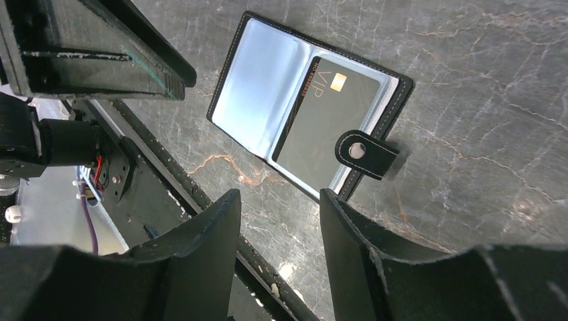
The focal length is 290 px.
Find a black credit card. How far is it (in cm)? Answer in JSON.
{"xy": [337, 91], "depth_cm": 19.7}
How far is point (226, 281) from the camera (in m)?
0.106
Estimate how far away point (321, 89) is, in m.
0.204
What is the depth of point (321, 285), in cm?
21.9
